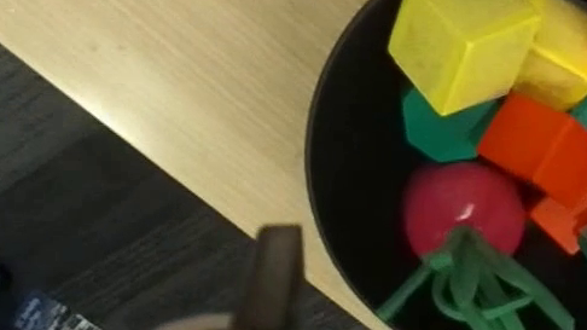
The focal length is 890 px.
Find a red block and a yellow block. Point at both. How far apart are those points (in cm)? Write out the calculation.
Red block: pixel (541, 148), depth ≈ 33.8 cm
Yellow block: pixel (466, 21), depth ≈ 31.1 cm
Offset across the image ≈ 5.2 cm
Depth offset = 33.8 - 31.1 = 2.7 cm
Distance = √(offset across the image² + depth offset²) = √(5.2² + 2.7²) = 5.9 cm
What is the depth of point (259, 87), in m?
0.40
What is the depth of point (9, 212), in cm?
131.4
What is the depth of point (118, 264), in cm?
132.6
